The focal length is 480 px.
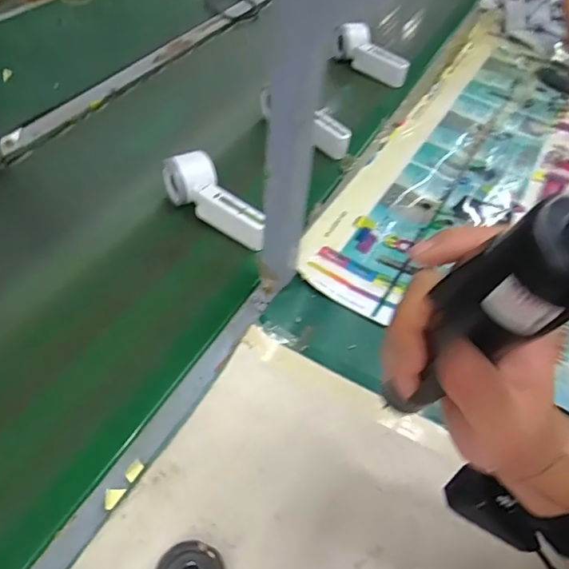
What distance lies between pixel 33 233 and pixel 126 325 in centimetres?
37.8

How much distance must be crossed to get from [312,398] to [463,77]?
783mm

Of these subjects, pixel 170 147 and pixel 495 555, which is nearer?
pixel 495 555

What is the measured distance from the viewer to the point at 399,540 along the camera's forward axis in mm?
374

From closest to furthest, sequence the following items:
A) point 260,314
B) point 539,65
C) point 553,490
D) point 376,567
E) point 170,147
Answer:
point 553,490
point 376,567
point 260,314
point 170,147
point 539,65

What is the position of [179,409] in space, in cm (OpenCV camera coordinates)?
(-9.6, 11.5, 42.9)

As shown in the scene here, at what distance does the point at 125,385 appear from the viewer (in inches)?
17.06

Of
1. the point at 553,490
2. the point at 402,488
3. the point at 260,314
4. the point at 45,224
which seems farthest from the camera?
the point at 45,224

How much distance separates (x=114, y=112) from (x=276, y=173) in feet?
1.627

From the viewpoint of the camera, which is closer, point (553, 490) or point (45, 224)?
point (553, 490)

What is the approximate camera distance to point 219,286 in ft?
1.617

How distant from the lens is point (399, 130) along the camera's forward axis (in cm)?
78.2

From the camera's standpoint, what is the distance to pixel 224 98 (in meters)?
0.812

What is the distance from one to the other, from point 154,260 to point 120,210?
25.3 centimetres

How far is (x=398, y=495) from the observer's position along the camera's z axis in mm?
396

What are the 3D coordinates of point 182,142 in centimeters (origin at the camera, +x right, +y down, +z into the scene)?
(-17.2, -23.7, 81.3)

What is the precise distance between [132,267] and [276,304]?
20.2 cm

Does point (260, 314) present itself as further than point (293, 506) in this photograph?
Yes

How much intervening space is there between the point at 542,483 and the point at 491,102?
0.810 m

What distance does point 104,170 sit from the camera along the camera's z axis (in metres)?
0.783

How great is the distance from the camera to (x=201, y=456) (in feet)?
1.304

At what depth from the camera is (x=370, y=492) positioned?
0.397m

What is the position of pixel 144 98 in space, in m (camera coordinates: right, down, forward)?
(-0.236, -0.310, 0.815)
